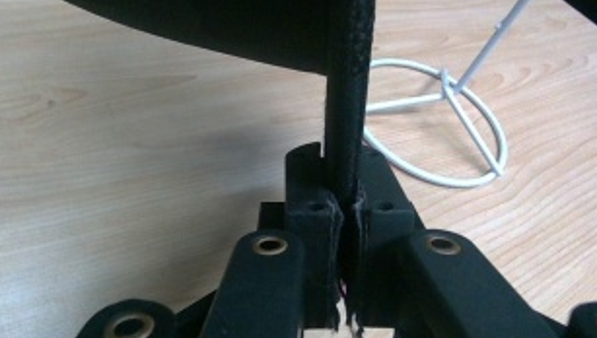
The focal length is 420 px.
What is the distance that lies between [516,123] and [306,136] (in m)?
0.203

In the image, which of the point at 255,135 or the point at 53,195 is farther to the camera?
the point at 255,135

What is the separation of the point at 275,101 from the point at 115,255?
0.492ft

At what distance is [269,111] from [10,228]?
0.165 m

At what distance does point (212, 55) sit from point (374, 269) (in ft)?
0.866

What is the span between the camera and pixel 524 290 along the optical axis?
0.257 metres

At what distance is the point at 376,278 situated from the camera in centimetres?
8.4

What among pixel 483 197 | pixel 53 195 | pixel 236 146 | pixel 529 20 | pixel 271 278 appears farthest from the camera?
pixel 529 20

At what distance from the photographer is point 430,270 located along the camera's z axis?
68mm

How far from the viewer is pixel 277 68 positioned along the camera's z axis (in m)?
0.323

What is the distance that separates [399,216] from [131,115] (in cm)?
21.9

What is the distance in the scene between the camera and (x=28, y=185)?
21.2cm

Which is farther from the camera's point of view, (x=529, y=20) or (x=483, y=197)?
(x=529, y=20)

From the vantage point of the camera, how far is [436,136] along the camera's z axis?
325 mm

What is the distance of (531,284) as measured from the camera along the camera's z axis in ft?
0.859

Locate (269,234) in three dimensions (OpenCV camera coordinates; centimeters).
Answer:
(-0.5, 1.2, 7.7)

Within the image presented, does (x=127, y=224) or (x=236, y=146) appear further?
(x=236, y=146)

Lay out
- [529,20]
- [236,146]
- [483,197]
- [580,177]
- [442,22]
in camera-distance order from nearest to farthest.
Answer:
[236,146] → [483,197] → [580,177] → [442,22] → [529,20]

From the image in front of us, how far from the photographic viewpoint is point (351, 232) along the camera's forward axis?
86mm

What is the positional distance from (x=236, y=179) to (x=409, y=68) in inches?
8.19

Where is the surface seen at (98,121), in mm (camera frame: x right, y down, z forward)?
(-119, -28, 248)

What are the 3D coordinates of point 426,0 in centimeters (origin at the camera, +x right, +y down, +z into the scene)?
(14.4, -18.9, 47.3)

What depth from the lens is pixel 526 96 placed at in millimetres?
404
